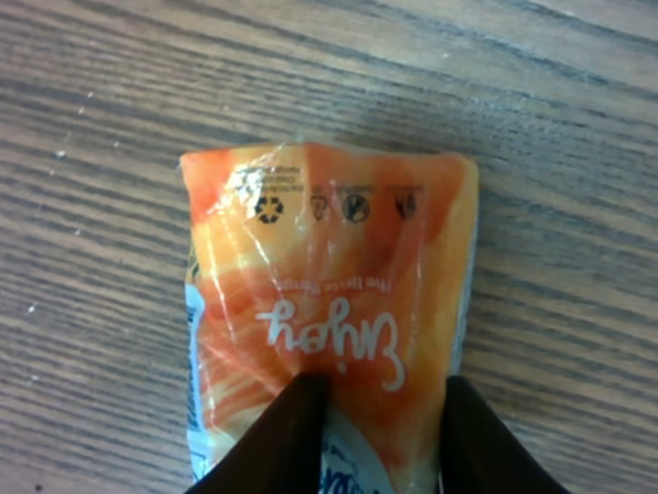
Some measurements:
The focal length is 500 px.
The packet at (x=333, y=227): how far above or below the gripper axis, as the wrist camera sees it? up by 34 mm
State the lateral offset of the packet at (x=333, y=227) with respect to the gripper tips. left by 9 mm
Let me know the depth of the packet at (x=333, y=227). approx. 85 mm
